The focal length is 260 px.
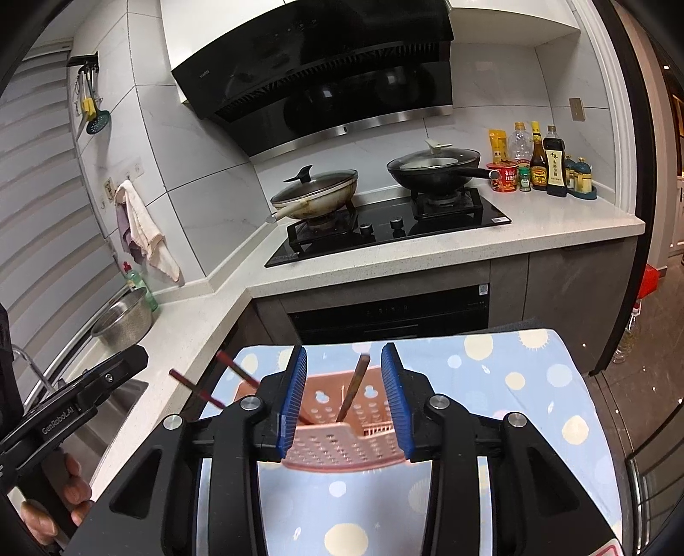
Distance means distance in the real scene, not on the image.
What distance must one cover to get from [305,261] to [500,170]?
0.79m

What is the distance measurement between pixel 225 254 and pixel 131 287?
412mm

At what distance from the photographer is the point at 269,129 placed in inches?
35.32

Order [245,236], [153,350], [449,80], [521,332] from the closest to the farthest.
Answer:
[521,332] < [153,350] < [449,80] < [245,236]

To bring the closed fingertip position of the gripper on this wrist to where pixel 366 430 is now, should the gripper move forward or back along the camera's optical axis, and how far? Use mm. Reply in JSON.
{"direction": "forward", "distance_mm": 197}

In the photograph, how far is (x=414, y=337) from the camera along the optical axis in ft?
2.52

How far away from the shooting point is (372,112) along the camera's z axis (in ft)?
2.78

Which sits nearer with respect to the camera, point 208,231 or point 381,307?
point 381,307

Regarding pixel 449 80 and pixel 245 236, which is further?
pixel 245 236

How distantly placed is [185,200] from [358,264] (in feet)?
1.87

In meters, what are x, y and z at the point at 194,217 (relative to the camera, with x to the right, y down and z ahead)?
(-0.473, -0.221, 0.727)

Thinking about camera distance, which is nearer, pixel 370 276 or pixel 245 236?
pixel 370 276

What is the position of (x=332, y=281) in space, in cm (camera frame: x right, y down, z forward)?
(-2.9, -1.5, 67.9)

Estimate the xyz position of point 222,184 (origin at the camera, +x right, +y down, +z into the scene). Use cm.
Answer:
(-45.8, -39.2, 87.7)

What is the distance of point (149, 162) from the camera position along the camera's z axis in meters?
0.56

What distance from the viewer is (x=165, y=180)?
1.980 ft

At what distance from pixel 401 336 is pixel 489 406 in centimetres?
46.5

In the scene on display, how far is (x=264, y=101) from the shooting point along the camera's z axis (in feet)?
2.51

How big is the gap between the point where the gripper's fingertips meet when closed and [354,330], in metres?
0.66

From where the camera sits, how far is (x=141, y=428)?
34.2 cm

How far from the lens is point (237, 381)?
490 millimetres

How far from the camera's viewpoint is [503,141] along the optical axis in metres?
0.84

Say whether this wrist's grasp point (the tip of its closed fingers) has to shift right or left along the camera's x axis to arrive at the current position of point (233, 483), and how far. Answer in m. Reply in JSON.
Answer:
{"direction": "left", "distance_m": 0.027}

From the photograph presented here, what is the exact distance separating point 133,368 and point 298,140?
3.483 feet

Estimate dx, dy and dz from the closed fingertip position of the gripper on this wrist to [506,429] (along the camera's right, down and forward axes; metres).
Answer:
(0.049, 0.007, -0.068)

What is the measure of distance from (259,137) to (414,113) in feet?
2.06

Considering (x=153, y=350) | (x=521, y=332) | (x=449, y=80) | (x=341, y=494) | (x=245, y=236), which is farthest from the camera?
(x=245, y=236)
